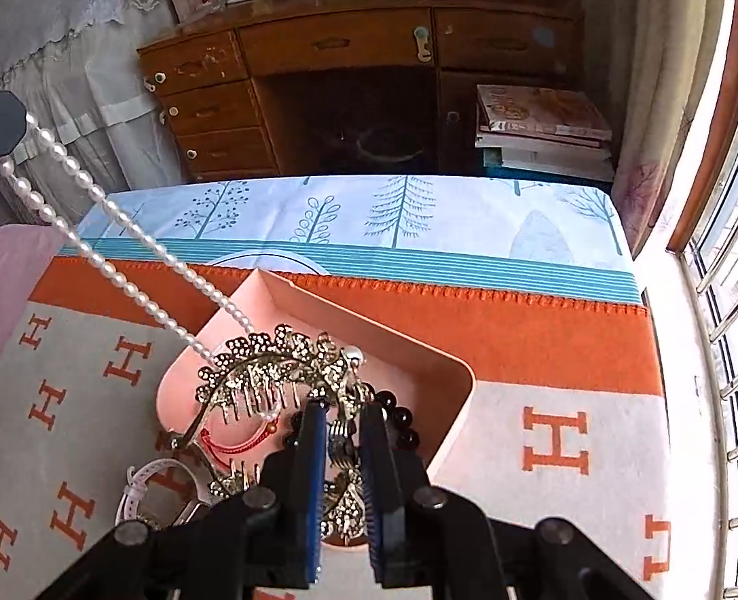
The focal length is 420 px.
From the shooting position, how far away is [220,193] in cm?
45.7

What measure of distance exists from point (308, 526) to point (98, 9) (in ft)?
4.776

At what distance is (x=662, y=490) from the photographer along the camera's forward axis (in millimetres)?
201

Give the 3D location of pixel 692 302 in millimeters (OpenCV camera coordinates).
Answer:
(685, 0, 678)

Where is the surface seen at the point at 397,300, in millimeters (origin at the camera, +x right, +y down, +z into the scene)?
(22, 1, 325)

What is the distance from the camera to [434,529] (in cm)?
7.2

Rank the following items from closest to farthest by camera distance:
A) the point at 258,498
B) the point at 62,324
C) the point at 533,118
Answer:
1. the point at 258,498
2. the point at 62,324
3. the point at 533,118

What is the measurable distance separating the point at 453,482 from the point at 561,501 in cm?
7.2

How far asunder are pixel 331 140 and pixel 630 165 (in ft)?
3.223

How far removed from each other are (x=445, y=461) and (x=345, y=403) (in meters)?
0.144

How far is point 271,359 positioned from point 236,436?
0.163m

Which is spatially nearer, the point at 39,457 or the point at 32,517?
the point at 32,517

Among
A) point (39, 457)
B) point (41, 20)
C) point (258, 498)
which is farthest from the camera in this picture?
point (41, 20)

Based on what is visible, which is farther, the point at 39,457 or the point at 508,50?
the point at 508,50

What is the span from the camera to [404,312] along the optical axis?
31.7 centimetres

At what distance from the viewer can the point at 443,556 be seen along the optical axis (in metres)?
0.063

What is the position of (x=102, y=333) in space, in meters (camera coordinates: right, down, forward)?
(-0.259, 0.032, 0.345)

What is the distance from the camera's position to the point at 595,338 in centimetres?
27.9

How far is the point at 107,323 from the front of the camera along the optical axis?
13.82 inches

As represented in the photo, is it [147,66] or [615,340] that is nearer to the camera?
[615,340]

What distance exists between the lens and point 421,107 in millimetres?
1189

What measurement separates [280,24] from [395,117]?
1.672ft

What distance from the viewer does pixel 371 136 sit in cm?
128.5
